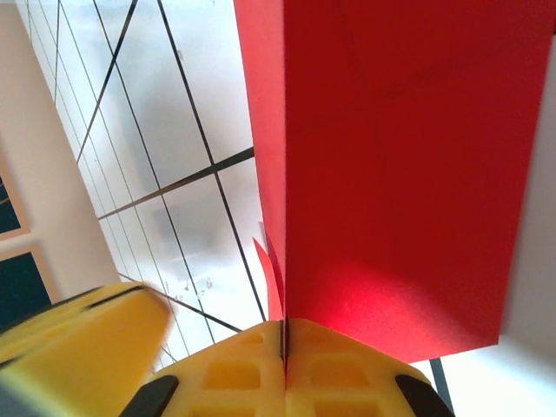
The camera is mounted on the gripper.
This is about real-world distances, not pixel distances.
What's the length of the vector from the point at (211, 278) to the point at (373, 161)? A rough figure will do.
Just about 168 mm.

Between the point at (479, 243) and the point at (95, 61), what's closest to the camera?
Going with the point at (479, 243).

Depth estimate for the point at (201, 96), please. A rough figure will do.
It's roughly 160 mm from the lens.

